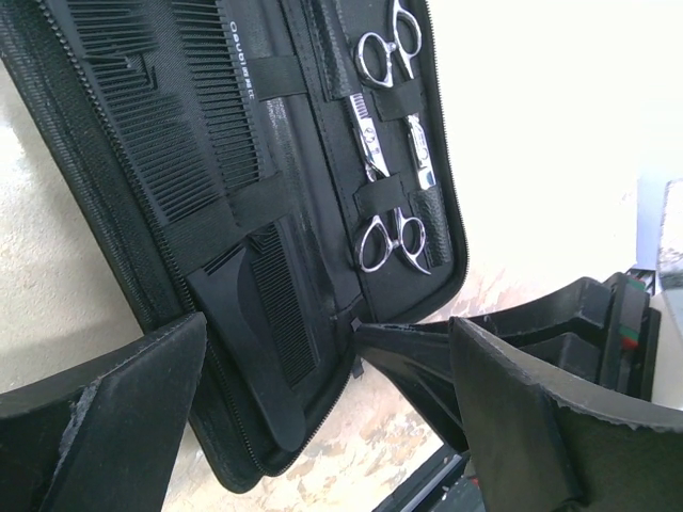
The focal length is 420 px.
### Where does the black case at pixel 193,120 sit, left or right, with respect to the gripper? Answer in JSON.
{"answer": "left"}

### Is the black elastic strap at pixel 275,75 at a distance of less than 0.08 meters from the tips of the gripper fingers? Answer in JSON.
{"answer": false}

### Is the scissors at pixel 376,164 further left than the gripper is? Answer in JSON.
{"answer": false}

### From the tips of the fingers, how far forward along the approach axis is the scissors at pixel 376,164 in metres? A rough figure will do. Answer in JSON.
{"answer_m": 0.11}

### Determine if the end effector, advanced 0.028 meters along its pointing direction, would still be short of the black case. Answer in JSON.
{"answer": true}

